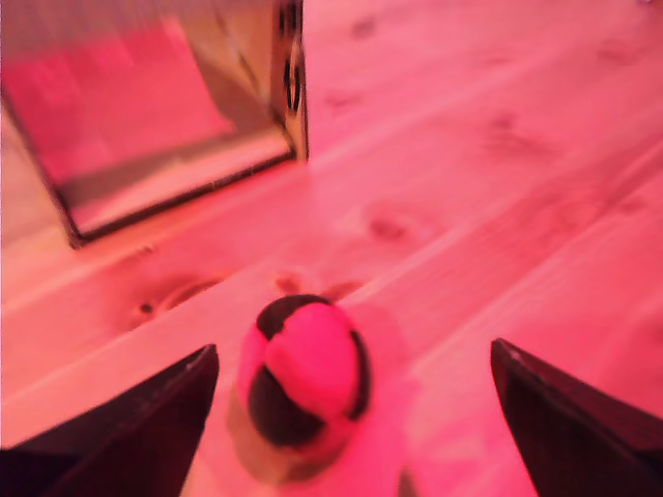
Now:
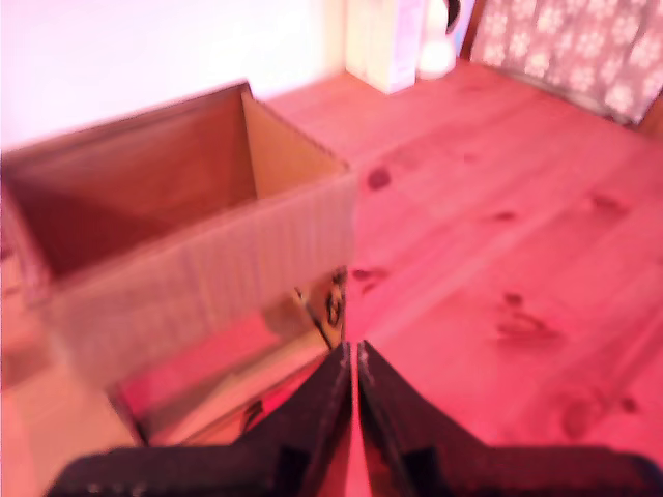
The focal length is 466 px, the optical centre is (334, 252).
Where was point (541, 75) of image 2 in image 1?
out of view
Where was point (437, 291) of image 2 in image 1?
[419, 114]
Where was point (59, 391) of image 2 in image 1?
out of view
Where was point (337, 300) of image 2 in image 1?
[295, 62]
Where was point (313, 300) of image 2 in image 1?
[274, 84]
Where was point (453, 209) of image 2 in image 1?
[442, 53]
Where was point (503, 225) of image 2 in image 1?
[495, 66]
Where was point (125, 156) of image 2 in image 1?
out of view
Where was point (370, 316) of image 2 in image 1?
[342, 131]
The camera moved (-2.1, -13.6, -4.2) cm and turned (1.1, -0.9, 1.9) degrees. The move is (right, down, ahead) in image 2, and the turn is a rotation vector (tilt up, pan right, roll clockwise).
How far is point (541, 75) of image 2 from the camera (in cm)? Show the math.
Match in image 1: out of view, so can't triangulate
Depth ≈ 64.1 cm
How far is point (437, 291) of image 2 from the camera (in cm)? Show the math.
Match in image 1: (419, 114)
Lens distortion: small
Corrected for the turn = (419, 114) rotated by (-1.1, 0.9, -1.9) degrees = (422, 120)
Disparity in y = 120 − 291 = -171 px
Pixels from centre = 120 − 252 = -132 px
Depth = (focal length × move down − pixels from centre × move ahead) / disparity = (466 × (-13.6) − (-132) × (-4.2)) / (-171) = (-6337.6 − 554.4) / (-171) = -6892 / (-171) = 40.3 cm
